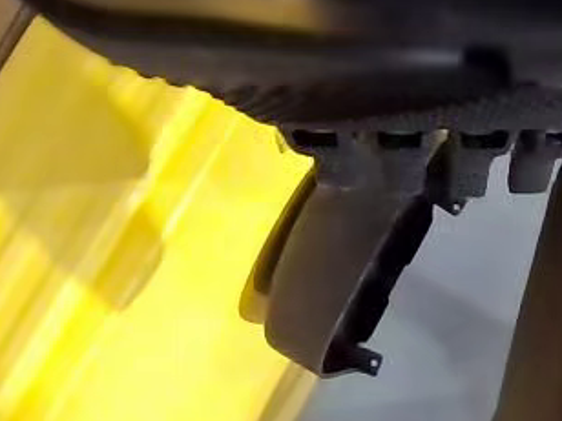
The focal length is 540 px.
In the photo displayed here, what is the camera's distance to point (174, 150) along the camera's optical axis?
0.148m

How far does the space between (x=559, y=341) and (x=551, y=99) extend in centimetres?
2.8

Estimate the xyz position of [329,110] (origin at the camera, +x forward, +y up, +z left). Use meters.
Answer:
(0.073, 0.013, -0.006)

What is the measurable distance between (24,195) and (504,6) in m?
0.131

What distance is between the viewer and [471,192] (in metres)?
0.130

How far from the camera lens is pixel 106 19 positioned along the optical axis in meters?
0.061

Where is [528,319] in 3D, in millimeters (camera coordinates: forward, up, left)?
(59, -13, -29)

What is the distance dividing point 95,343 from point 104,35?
112 mm

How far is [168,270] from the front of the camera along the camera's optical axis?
0.560 ft

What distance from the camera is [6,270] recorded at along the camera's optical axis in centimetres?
14.8

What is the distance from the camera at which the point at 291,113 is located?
0.077 meters

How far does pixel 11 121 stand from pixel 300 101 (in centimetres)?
10.7

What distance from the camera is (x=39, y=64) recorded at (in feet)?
0.508

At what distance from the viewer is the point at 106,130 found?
146 millimetres

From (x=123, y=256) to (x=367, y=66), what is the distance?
11.0cm

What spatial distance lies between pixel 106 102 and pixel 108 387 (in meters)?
0.084

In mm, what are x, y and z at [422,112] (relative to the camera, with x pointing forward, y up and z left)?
(71, 13, -18)

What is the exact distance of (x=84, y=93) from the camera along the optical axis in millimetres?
149
